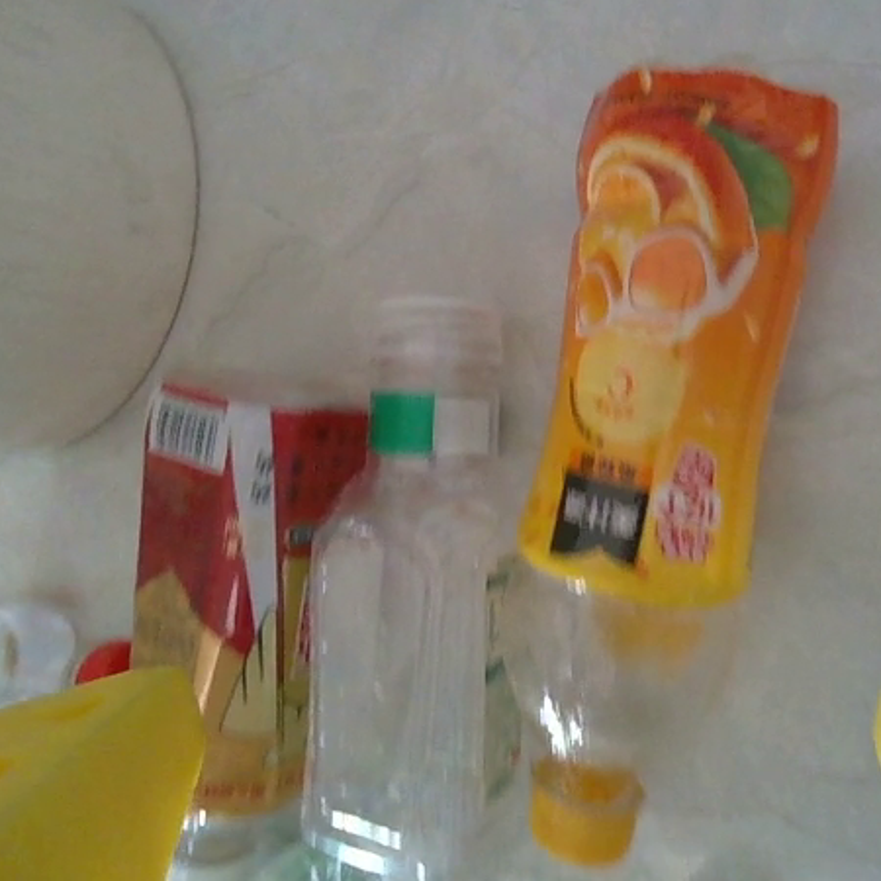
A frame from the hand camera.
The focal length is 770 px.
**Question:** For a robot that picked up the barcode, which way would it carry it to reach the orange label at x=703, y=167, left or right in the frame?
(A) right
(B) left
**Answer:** (A)

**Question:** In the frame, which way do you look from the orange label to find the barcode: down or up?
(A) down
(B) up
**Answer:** (A)

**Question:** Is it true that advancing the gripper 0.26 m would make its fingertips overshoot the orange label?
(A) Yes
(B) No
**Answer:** (A)

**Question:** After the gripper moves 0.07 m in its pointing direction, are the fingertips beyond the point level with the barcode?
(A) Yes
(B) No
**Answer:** (B)

